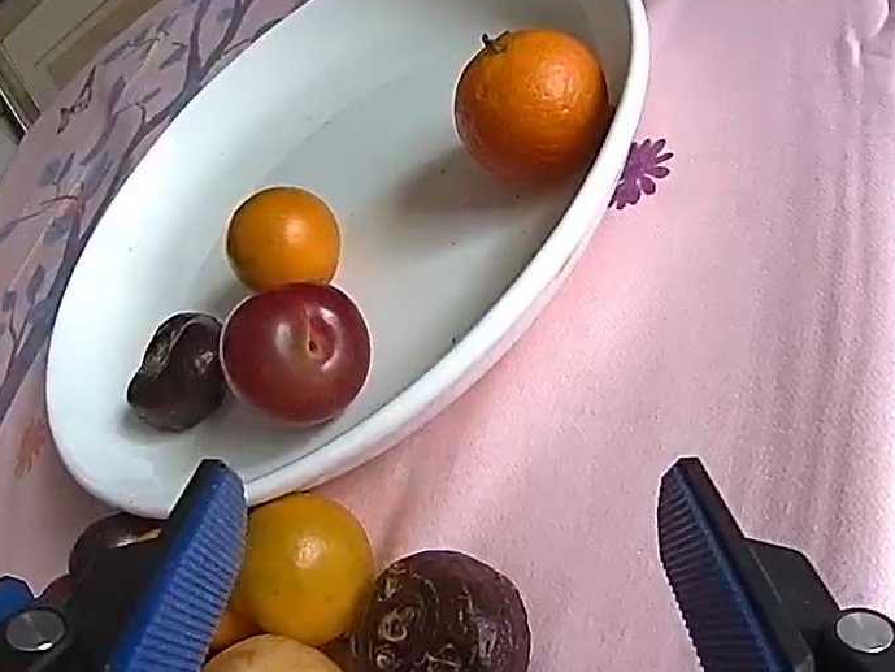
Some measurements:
Operator: A curtain drawn across the picture starting from the right side would cover which first, the yellow-orange fruit @ (x=285, y=237) or the mandarin @ (x=531, y=103)?
Robot: the mandarin
Operator: If x runs from the photo's left edge rightward, is the mandarin @ (x=531, y=103)'s x minus the yellow-orange fruit @ (x=285, y=237)'s x negative?
Robot: no
Operator: To crop the mandarin @ (x=531, y=103) out of the photo while keeping the red plum, which edge should you trim from: bottom or top?
Robot: top
Operator: Which side border of the image, left or right, has less space between it and the red plum?
Robot: left
Operator: Would the red plum survive a crop that discards the left half of the image?
Robot: no
